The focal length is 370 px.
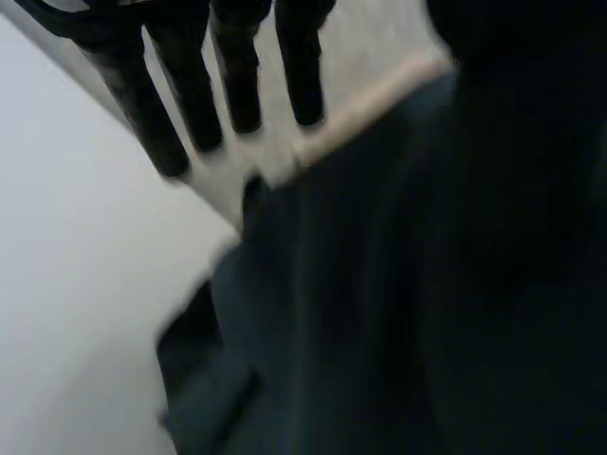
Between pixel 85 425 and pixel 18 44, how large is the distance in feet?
1.438

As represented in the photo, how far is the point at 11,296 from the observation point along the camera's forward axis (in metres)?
0.358

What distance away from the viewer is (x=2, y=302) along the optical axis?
13.88 inches

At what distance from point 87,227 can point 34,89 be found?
177 millimetres

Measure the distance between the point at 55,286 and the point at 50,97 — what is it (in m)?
0.226

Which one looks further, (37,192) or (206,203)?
(206,203)

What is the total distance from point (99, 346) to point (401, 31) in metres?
0.516

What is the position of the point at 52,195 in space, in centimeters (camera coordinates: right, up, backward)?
(-27.5, 3.8, -40.3)

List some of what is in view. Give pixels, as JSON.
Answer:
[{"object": "dark cloth", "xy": [398, 285]}]

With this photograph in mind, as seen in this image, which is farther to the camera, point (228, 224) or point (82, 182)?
point (228, 224)

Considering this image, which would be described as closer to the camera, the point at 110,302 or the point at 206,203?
the point at 110,302

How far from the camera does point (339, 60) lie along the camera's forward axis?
0.483 m

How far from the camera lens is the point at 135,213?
1.447 ft

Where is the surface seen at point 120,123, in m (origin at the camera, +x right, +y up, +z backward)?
(-0.233, 0.136, -0.470)

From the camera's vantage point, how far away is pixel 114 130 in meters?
0.460

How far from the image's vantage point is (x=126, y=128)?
0.473m

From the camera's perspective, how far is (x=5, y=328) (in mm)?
348

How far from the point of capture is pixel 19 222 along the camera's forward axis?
0.380m
